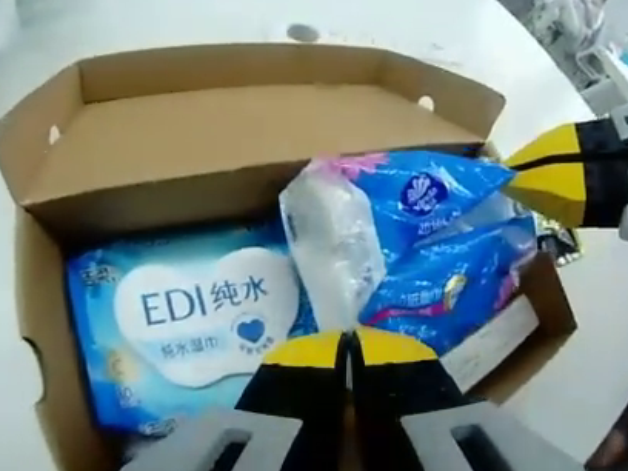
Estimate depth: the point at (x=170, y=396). 15.0 cm.
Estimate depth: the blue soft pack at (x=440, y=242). 12.9 cm.
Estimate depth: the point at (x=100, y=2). 28.5 cm.
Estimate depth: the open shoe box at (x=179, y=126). 18.3 cm.
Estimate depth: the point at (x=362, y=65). 28.7 cm.
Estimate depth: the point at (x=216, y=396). 16.0 cm.
